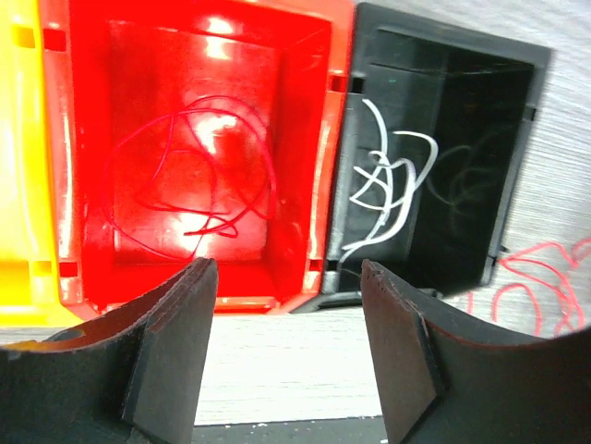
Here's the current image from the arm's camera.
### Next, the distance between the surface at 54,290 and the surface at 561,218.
distance from the surface at 54,290 to the surface at 561,218 is roughly 408 millimetres

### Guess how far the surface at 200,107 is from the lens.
From the lens, the surface at 200,107 is about 221 millimetres away.

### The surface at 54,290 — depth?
Looking through the camera, the surface at 54,290 is about 152 millimetres away.

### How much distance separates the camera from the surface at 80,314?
The camera sees the surface at 80,314 at a depth of 173 millimetres.

